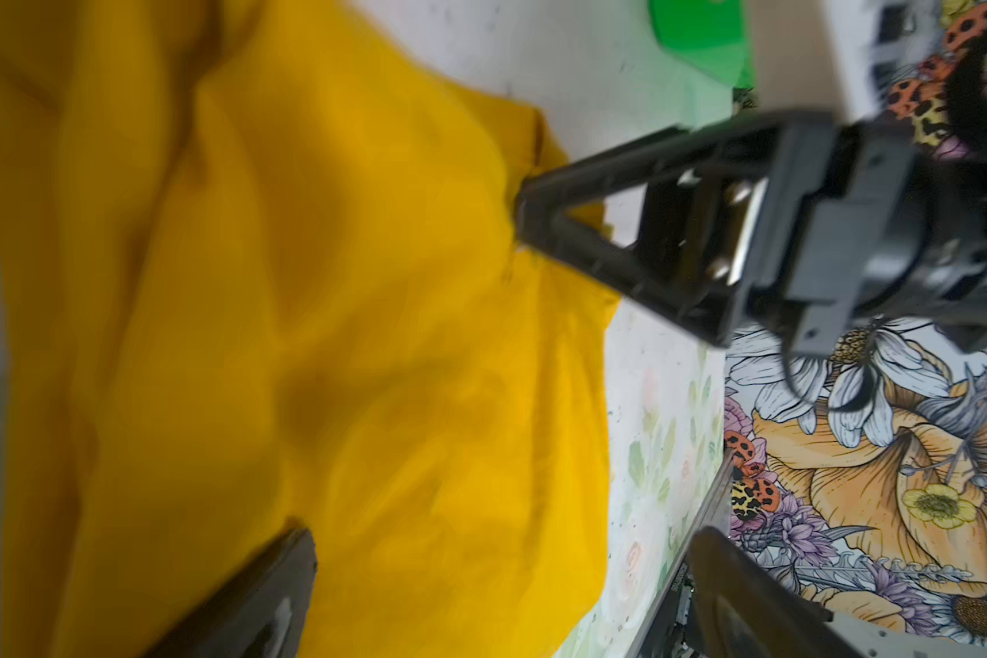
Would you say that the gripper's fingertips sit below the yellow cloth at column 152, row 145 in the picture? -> yes
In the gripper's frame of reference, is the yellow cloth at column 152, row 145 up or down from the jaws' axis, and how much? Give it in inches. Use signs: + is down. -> -3.3
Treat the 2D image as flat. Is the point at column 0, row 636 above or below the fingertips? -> below
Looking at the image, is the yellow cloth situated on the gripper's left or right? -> left
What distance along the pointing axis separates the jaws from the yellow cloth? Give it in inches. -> 0.8
